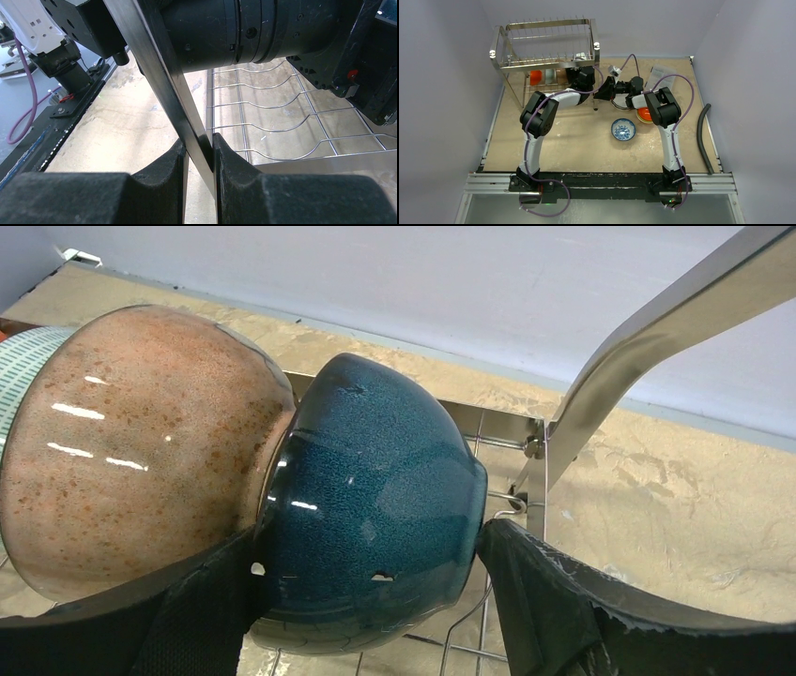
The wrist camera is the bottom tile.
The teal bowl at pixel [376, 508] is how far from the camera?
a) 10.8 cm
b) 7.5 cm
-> a) 10.8 cm
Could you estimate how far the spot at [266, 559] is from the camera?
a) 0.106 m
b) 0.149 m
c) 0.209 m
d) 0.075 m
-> a) 0.106 m
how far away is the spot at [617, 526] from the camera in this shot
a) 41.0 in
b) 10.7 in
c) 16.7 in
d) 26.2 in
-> b) 10.7 in
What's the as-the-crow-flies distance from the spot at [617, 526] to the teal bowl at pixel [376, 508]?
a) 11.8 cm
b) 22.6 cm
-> b) 22.6 cm
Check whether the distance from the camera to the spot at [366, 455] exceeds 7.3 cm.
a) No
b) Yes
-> b) Yes
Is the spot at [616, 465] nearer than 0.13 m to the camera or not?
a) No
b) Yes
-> a) No
